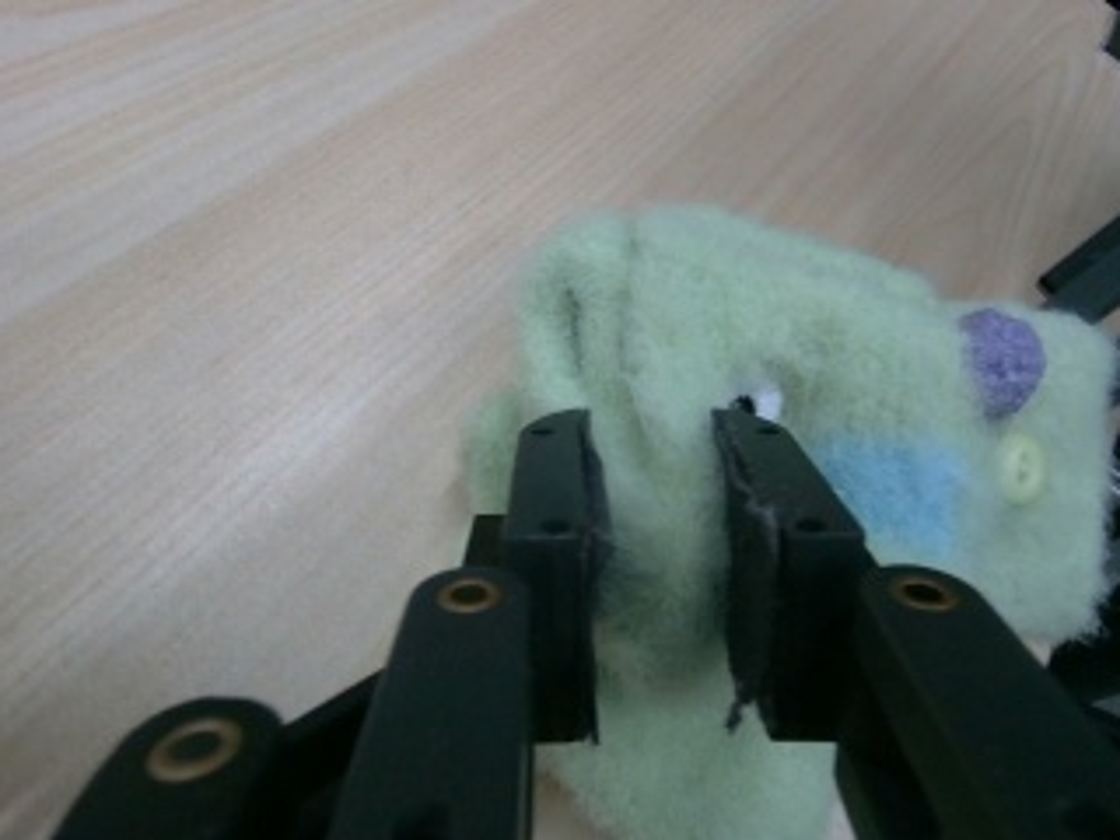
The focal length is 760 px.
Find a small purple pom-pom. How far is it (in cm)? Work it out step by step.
Pixel: (1002, 355)
Edges: (989, 309), (1021, 405)
Apparent span = sqrt((1021 - 989)^2 + (405 - 309)^2) = 101 px
Actual span ≈ 1.6 cm
Distance = focal length * actual span / apparent span = 760 * 1.6 / 101 = 12.0 cm
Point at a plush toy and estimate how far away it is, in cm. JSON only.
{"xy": [698, 313], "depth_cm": 10.2}
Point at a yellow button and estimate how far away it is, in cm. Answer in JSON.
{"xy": [1016, 460], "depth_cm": 11.9}
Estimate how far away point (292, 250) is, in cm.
14.7
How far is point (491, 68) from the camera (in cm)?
18.5
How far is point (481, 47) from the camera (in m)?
0.19
